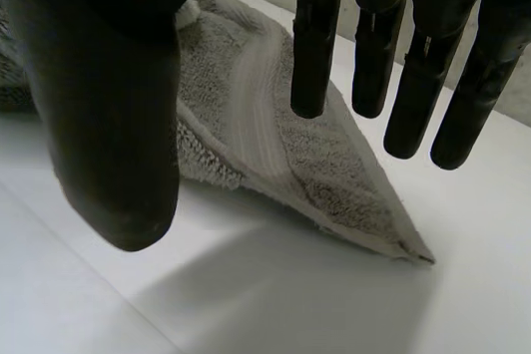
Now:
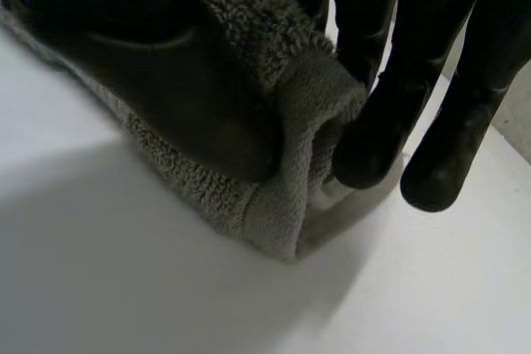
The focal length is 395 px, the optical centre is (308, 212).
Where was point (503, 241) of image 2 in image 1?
out of view
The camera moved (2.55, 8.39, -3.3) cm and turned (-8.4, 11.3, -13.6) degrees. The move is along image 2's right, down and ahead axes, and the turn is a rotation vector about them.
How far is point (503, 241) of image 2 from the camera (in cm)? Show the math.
Same point in image 1: out of view, so can't triangulate
Estimated depth ~ 36.0 cm
